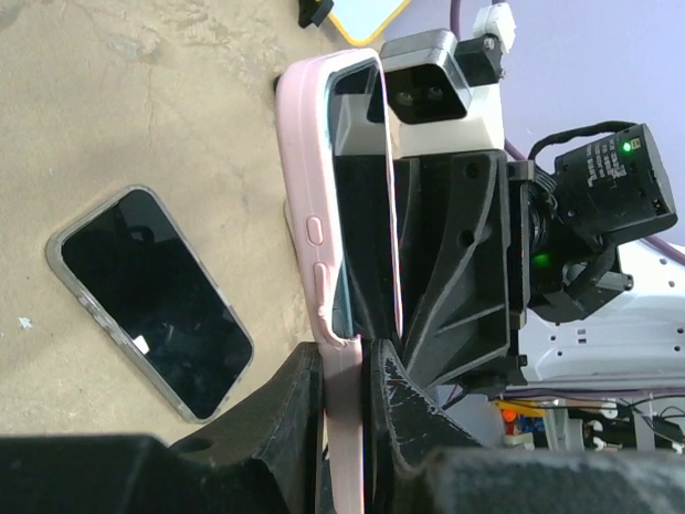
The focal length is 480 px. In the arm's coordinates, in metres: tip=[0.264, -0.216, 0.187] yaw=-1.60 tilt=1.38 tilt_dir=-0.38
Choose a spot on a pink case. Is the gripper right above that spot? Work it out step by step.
Pink case: at (301, 166)
Where the gripper would land: (37, 380)
Error right in the image ≈ -0.051 m (measured in the arm's xy plane; from this camera angle, the point appears right of the landing spot)
Error up in the image ≈ 0.033 m
Image right, in the arm's axes = (cos(yaw), sin(yaw)) = (cos(-1.60), sin(-1.60)) = (-0.029, -1.000)
Image up, in the arm's axes = (-sin(yaw), cos(yaw)) = (1.000, -0.029)
Move = error right × image right + error up × image up = -0.051 × (-0.029, -1.000) + 0.033 × (1.000, -0.029) = (0.034, 0.050) m
New position = tip + move = (0.264, -0.216) + (0.034, 0.050) = (0.298, -0.166) m
Length of the move = √(0.034² + 0.050²) = 0.060 m
Lined up (within 0.02 m)? 0.060 ≥ 0.02, so no
